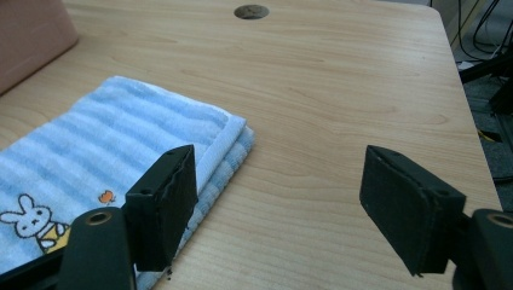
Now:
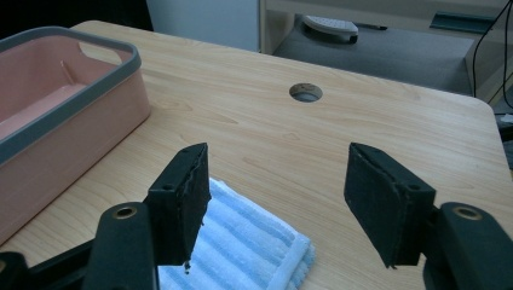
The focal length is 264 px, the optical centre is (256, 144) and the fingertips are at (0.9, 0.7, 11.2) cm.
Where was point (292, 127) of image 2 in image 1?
[235, 41]
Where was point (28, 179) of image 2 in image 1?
out of view
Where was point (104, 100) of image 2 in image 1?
[2, 5]
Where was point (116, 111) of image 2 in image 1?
[26, 26]
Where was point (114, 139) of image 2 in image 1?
[31, 62]
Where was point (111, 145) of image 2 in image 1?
[29, 70]
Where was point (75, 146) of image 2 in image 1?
out of view
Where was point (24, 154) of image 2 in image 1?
out of view
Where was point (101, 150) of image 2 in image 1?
[13, 72]
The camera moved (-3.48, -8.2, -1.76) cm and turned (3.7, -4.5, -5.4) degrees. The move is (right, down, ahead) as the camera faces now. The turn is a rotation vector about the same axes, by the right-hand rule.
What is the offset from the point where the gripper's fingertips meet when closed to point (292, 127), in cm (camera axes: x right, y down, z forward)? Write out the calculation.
Match in image 1: (235, 41)
Lens distortion: small
Corrected for the turn = (235, 41) rotated by (-3.7, 4.5, 5.4) degrees = (265, 60)
Parallax in y = 60 − 127 = -67 px
Pixels from centre = 60 − 144 = -84 px
Depth = (focal length × move down − pixels from centre × move ahead) / parallax = (264 × (-8.2) − (-84) × (-1.76)) / (-67) = (-2164.8 − 147.84) / (-67) = -2312.64 / (-67) = 34.5 cm
Right of the camera = (x − centre x) × depth / focal length = (292 − 256) × 34.5 / 264 = 4.7 cm
Down from the camera = (y − centre y) × depth / focal length = (127 − 144) × 34.5 / 264 = -2.2 cm
Offset = (right, down, depth) − fingertips = (4.7, -2.2, 34.5) − (0.9, 0.7, 11.2) = (3.8, -2.9, 23.3) cm
Is that point where the fingertips would close? no
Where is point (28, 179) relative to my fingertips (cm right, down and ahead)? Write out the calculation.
Match in image 1: out of view, so can't triangulate
Depth by eye ≈ 23.4 cm
Right of the camera ≈ -20.4 cm
Down from the camera ≈ 3.1 cm
Offset = (right, down, depth) − fingertips = (-20.4, 3.1, 23.4) − (0.9, 0.7, 11.2) = (-21.3, 2.4, 12.2) cm
Is that point where the fingertips would close? no
